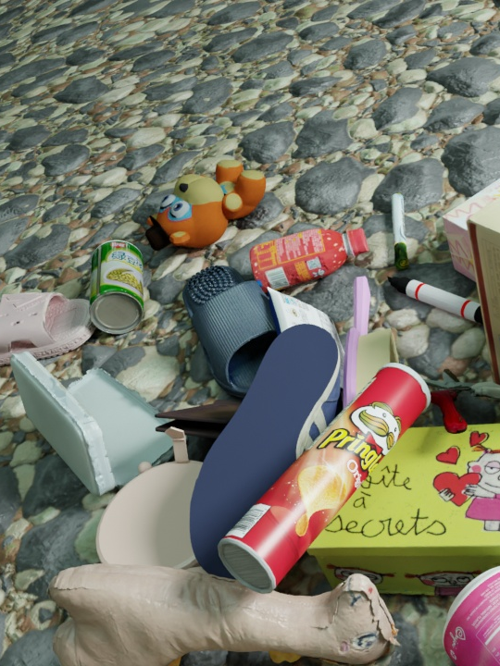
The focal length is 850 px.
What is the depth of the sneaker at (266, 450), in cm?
76.4
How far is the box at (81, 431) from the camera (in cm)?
90.3
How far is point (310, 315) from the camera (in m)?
0.880
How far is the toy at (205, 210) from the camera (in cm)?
115.2
